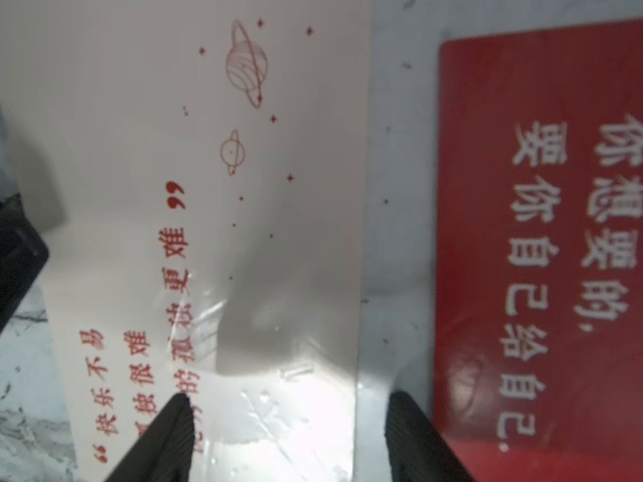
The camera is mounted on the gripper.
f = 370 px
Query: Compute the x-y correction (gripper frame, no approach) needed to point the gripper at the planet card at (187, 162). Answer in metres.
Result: left: 0.03m and up: 0.06m
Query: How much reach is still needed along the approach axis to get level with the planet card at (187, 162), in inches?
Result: 1in
